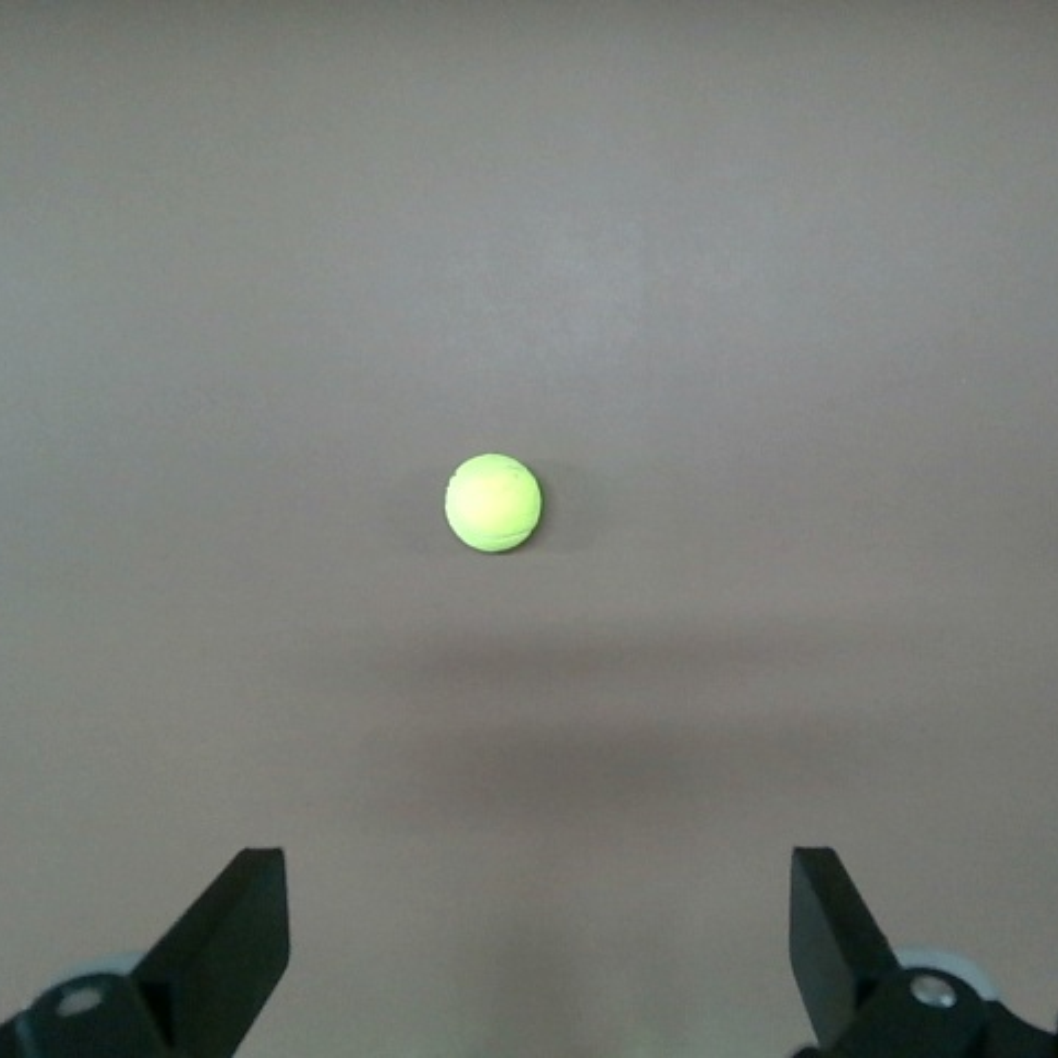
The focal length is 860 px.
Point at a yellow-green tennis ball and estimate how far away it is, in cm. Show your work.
Location: (492, 494)
Edge pixels: (459, 468), (527, 537)
Span in pixels = sqrt((527 - 459)**2 + (537 - 468)**2) = 97 px
Physical span ~ 6.6 cm
Distance = focal length * physical span / span in pixels = 860 * 6.6 / 97 = 58.5 cm
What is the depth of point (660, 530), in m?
0.620
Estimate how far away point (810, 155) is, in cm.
58.2
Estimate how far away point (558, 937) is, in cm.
66.5
